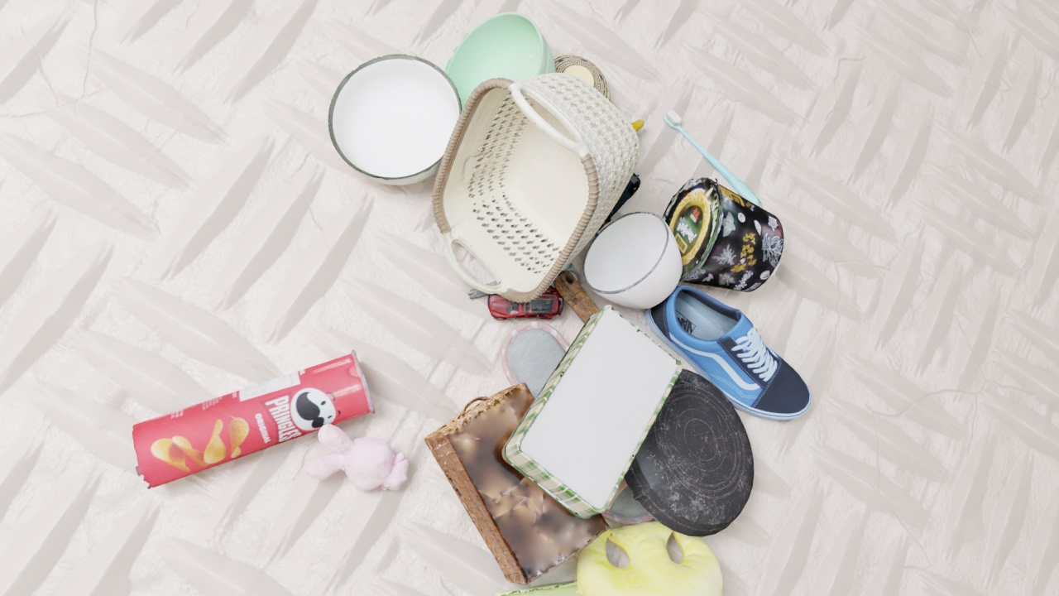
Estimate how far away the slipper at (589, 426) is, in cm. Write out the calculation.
Edges: (646, 336), (546, 492)
Actual size across the view ≈ 21.5 cm
Size in pixels = √((646 - 546)² + (492 - 336)²) = 185 px
Focal length ≈ 760 px
Distance from the camera = focal length · actual size / size in pixels = 760 · 21.5 / 185 = 88.3 cm
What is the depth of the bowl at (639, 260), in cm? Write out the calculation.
Edges: (583, 262), (682, 262)
Actual size across the view ≈ 11.7 cm
Size in pixels = 682 - 583 = 99 px
Distance from the camera = focal length · actual size / size in pixels = 760 · 11.7 / 99 = 89.8 cm
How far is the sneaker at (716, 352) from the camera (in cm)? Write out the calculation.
Edges: (669, 296), (802, 414)
Actual size across the view ≈ 21.7 cm
Size in pixels = √((802 - 669)² + (414 - 296)²) = 178 px
Distance from the camera = focal length · actual size / size in pixels = 760 · 21.7 / 178 = 92.7 cm
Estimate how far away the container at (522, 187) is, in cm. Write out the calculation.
Edges: (587, 83), (459, 276)
Actual size across the view ≈ 25.3 cm
Size in pixels = √((587 - 459)² + (276 - 83)²) = 232 px
Distance from the camera = focal length · actual size / size in pixels = 760 · 25.3 / 232 = 82.9 cm
